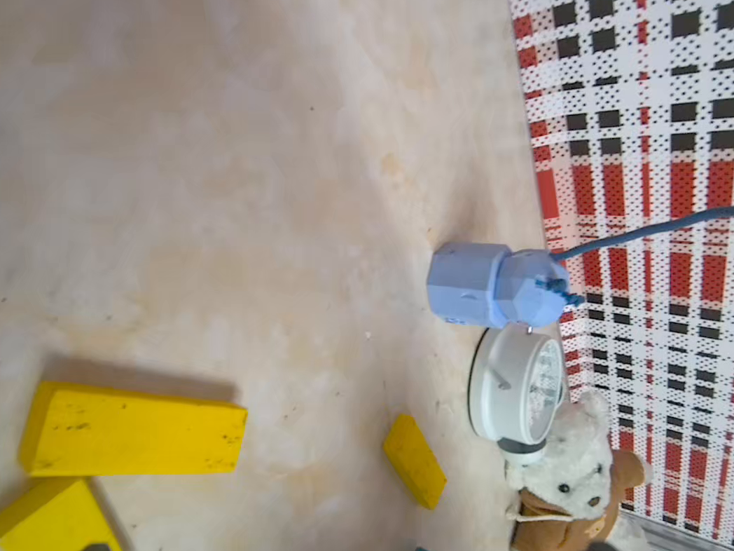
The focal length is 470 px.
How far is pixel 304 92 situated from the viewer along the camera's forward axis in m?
0.262

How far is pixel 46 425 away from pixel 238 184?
0.126 metres

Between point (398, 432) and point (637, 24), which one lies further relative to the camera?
point (637, 24)

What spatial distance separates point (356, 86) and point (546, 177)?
0.392 meters

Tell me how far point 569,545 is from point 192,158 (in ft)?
2.005

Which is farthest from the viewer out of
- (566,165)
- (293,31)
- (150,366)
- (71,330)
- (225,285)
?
(566,165)

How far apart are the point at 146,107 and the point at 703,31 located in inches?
18.94

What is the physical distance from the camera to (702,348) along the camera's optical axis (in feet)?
2.111

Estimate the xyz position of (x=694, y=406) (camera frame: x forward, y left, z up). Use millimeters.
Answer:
(706, -475, -181)

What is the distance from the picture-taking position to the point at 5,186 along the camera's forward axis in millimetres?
156

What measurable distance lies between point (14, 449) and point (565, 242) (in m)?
0.639

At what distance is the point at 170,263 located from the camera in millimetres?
206

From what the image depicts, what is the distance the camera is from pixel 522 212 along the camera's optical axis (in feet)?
1.722

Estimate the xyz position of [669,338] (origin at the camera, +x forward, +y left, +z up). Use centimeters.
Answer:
(66.2, -41.0, -8.2)

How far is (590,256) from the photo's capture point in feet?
2.132

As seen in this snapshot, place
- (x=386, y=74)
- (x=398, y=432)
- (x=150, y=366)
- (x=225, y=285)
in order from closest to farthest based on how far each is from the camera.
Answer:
(x=150, y=366) → (x=225, y=285) → (x=386, y=74) → (x=398, y=432)

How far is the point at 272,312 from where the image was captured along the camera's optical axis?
0.831 feet

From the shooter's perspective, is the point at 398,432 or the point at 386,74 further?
the point at 398,432

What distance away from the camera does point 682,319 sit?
2.083 feet

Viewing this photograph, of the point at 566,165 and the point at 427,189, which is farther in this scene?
the point at 566,165

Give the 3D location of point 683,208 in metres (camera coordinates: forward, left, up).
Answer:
(0.549, -0.349, 0.068)

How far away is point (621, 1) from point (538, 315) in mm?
311

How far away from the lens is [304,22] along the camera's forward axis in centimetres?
25.9
